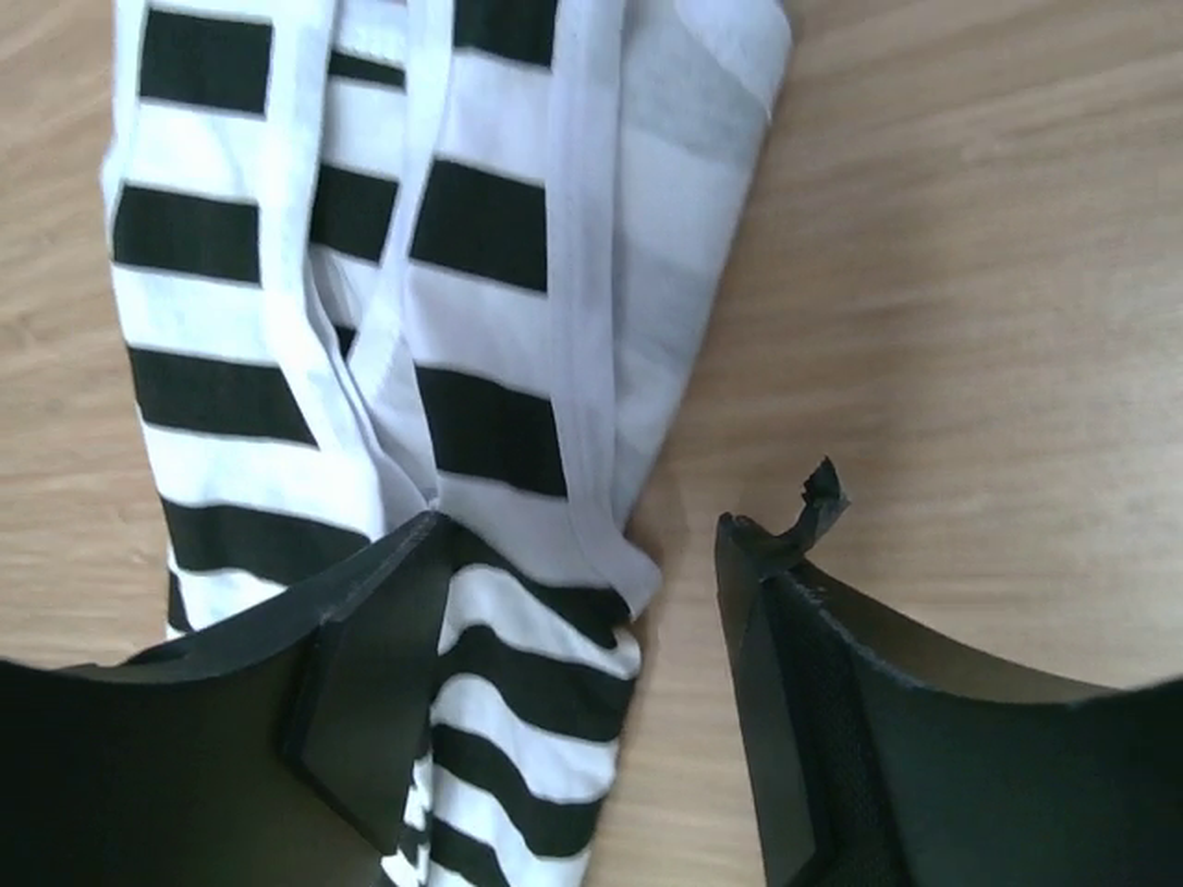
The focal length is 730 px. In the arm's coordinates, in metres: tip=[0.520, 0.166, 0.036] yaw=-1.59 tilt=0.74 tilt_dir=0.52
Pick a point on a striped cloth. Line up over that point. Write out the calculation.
Striped cloth: pixel (420, 235)
Going straight down, the gripper lands at: (583, 527)
Offset right in the image ~ -0.027 m
Offset up in the image ~ 0.058 m
Image right, in the arm's axes = (cos(yaw), sin(yaw)) = (cos(-1.59), sin(-1.59)) = (-0.019, -1.000)
Image up, in the arm's axes = (-sin(yaw), cos(yaw)) = (1.000, -0.019)
Move = offset right * image right + offset up * image up = -0.027 * (-0.019, -1.000) + 0.058 * (1.000, -0.019) = (0.059, 0.026) m
Goal = tip + move = (0.520, 0.166) + (0.059, 0.026) = (0.579, 0.192) m
Length of the move = sqrt(0.059**2 + 0.026**2) = 0.064 m
Already lined up (within 0.02 m)? 0.064 >= 0.02, so no
